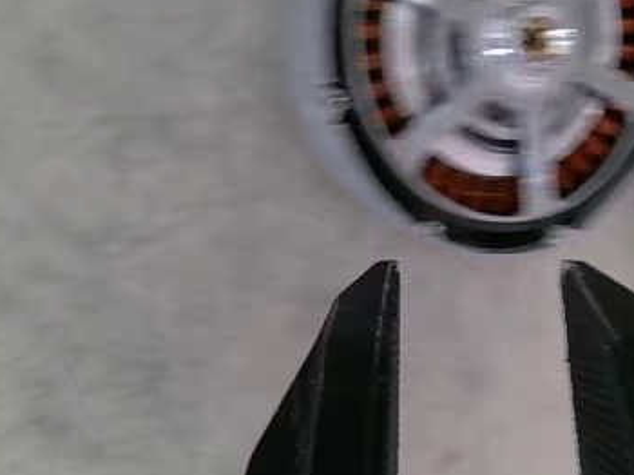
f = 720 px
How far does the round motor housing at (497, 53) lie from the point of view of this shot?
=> 5 inches
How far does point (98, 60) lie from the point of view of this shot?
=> 5 inches
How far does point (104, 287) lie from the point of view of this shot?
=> 5 inches
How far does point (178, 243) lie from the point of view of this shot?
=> 5 inches
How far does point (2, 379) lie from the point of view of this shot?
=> 5 inches
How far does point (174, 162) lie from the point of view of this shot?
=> 5 inches
